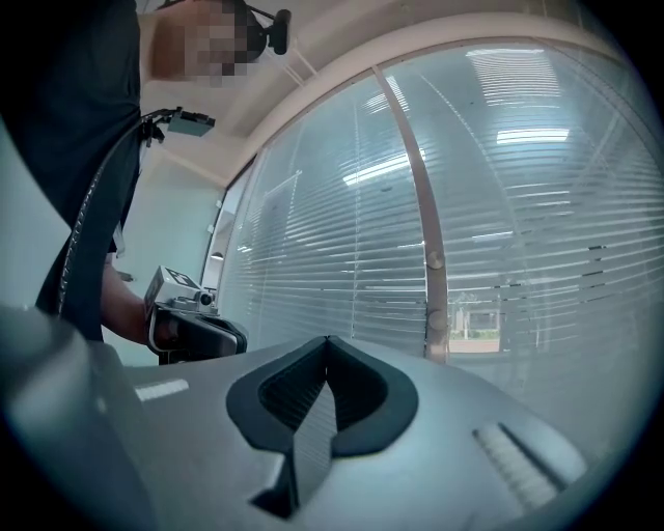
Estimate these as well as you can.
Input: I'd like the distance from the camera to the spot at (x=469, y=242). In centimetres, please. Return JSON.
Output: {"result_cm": 25.0}
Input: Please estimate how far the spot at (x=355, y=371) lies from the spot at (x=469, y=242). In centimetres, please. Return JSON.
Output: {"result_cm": 32.9}
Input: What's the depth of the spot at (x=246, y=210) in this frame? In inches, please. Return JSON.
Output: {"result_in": 37.5}
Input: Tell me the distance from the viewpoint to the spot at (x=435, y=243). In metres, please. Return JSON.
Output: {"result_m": 0.294}
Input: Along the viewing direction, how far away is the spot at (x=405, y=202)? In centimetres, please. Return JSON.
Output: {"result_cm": 36.1}
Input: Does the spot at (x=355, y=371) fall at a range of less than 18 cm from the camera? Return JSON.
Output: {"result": true}
